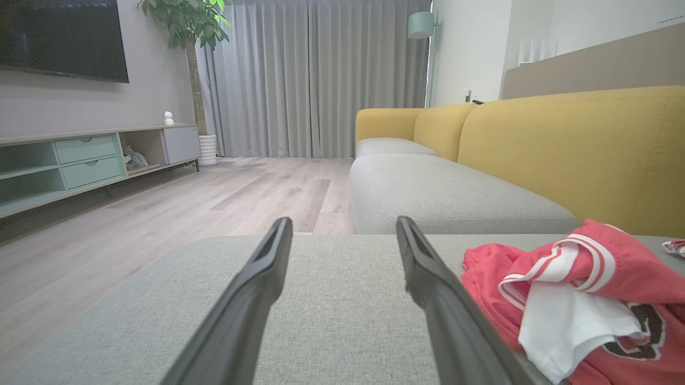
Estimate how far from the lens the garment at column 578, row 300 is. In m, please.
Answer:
0.203 metres
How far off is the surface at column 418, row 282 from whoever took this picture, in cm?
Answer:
8.1 centimetres
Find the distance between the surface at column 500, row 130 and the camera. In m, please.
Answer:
1.192 metres
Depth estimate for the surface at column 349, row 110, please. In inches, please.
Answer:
142.5 inches
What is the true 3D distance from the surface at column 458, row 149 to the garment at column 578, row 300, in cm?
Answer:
163.2 centimetres
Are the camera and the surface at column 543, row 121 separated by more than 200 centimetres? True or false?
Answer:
false
